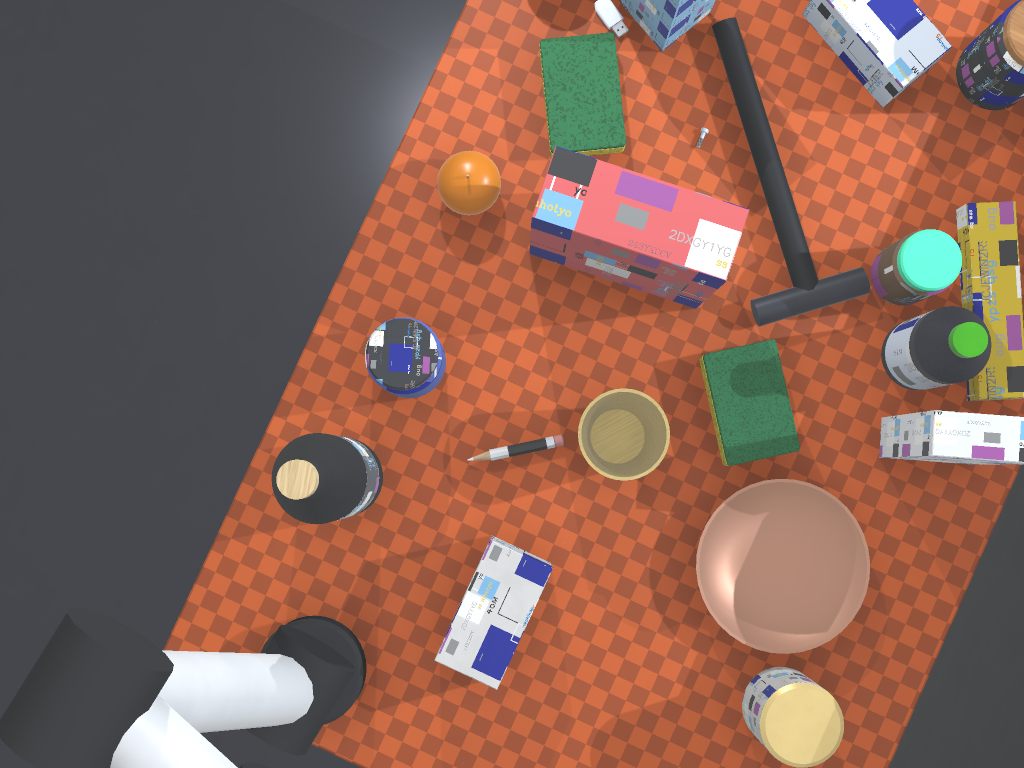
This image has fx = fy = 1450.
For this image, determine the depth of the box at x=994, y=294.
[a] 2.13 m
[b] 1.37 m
[b] 1.37 m

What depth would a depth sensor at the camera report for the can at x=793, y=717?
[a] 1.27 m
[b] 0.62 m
[a] 1.27 m

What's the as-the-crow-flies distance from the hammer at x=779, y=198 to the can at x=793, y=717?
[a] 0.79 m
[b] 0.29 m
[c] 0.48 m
[c] 0.48 m

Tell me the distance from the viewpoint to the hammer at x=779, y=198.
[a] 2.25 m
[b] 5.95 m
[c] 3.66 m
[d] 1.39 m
[d] 1.39 m

